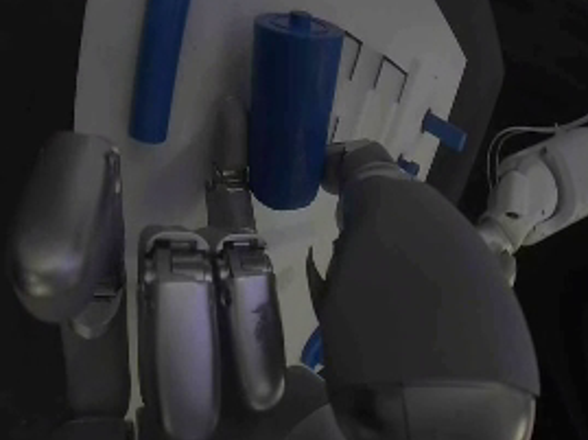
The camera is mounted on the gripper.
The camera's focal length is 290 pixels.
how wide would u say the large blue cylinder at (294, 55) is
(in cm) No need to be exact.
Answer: Approximately 3 cm.
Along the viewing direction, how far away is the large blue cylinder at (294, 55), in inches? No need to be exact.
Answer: Approximately 4 in.
